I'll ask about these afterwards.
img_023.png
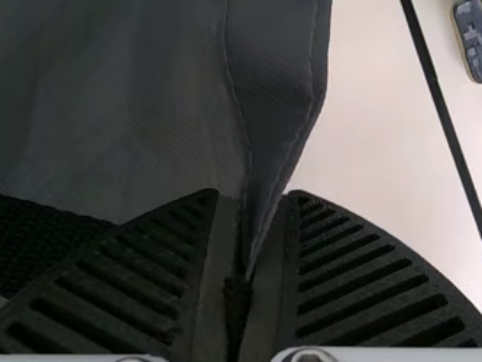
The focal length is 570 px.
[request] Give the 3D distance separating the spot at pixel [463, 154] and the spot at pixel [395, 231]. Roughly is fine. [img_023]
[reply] 13 cm
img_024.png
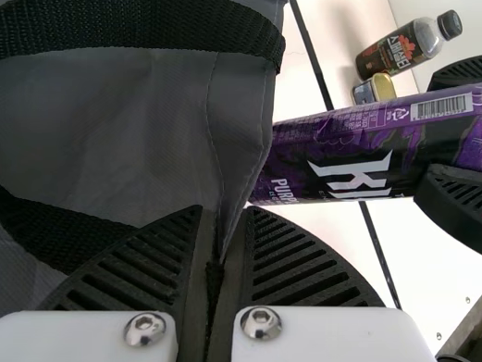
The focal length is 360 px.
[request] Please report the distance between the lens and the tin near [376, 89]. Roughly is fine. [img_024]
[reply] 58 cm
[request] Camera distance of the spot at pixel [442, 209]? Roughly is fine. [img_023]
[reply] 54 cm
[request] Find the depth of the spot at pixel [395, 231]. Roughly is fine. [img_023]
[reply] 50 cm
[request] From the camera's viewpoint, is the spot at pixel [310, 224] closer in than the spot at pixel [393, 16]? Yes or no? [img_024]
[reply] yes
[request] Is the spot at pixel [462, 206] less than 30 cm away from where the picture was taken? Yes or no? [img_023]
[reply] no
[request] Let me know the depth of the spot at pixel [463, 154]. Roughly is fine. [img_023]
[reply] 57 cm
